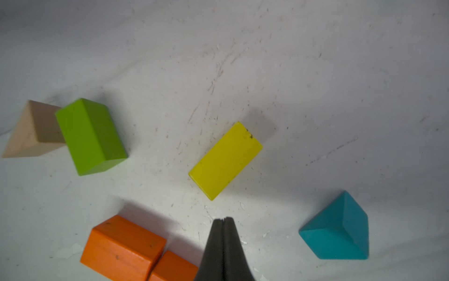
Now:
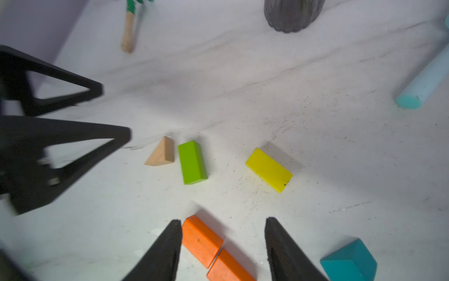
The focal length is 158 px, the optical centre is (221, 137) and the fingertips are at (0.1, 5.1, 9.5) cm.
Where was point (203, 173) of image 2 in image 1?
[118, 150]
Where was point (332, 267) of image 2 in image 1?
[313, 239]
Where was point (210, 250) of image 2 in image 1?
[138, 266]
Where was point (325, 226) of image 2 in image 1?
[302, 184]
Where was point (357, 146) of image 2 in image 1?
[336, 63]
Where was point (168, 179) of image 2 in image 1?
[65, 170]
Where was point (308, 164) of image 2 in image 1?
[272, 104]
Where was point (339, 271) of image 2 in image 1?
[322, 243]
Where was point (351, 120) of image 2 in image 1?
[326, 27]
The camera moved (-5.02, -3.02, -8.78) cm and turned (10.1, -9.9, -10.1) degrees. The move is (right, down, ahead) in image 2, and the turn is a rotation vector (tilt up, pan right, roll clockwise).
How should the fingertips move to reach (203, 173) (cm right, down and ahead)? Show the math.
Match in image 1: (118, 150)
Lens distortion: small
Without the rotation = (118, 150) rotated by (-10.1, 9.9, 10.1) degrees = (149, 161)
Disparity in x = 149 - 203 = -54 px
Pixels from centre = 149 - 221 = -72 px
Depth = (focal length * move right - pixels from centre * move ahead) / disparity = (158 * (-5.02) - (-72) * (-8.78)) / (-54) = (-793.16 - 632.16) / (-54) = -1425.32 / (-54) = 26.4 cm
Right of the camera ~ -3.0 cm
Down from the camera ~ 5.6 cm
Offset = (right, down, depth) - fingertips = (-3.0, 5.6, 26.4) - (0.1, 5.1, 9.5) = (-3.1, 0.5, 16.9) cm
Between the fingers? no
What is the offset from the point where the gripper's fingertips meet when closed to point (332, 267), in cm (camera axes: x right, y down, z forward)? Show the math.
Match in image 1: (313, 239)
Lens distortion: small
Without the rotation = (313, 239) rotated by (-10.1, 9.9, 10.1) degrees = (345, 326)
Disparity in y = 326 - 267 = 59 px
Pixels from centre = 326 - 137 = 189 px
Depth = (focal length * move down - pixels from centre * move ahead) / disparity = (158 * (-3.02) - 189 * (-8.78)) / 59 = (-477.16 - (-1659.42)) / 59 = 1182.26 / 59 = 20.0 cm
Right of the camera ~ 14.2 cm
Down from the camera ~ 15.5 cm
Offset = (right, down, depth) - fingertips = (14.2, 15.5, 20.0) - (0.1, 5.1, 9.5) = (14.1, 10.4, 10.5) cm
Between the fingers? no
